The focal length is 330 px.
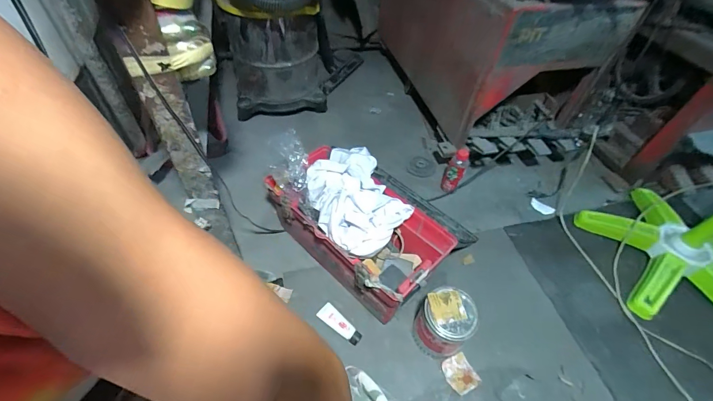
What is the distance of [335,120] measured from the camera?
4.279 feet

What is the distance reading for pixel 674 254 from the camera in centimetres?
84.1

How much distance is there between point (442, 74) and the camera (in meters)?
1.03

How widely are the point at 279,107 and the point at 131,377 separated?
112.9 centimetres

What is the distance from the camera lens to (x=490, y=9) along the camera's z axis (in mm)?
753

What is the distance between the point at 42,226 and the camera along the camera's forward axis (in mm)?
123

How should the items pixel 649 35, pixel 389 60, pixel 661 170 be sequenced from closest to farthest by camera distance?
pixel 649 35
pixel 661 170
pixel 389 60

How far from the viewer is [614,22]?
0.76 metres

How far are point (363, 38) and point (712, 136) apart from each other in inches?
49.71

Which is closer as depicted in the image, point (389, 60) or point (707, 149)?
point (707, 149)

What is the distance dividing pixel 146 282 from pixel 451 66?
0.99m

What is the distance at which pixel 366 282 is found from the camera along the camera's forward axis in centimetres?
62.6

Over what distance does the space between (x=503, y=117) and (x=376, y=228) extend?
24.00 inches

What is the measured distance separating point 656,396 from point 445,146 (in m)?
0.75

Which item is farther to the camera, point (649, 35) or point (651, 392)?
point (649, 35)

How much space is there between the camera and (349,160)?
0.80 metres

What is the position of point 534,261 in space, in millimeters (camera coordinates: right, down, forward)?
(465, 160, 873)

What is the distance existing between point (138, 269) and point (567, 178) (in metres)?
1.21

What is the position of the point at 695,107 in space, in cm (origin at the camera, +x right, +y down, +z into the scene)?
(85.5, -23.5, 84.0)

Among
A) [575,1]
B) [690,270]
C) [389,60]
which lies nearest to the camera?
[575,1]

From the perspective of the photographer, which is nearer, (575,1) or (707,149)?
(575,1)

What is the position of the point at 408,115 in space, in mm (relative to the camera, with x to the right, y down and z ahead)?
(205, -338, 1320)

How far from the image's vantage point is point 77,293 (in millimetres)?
134
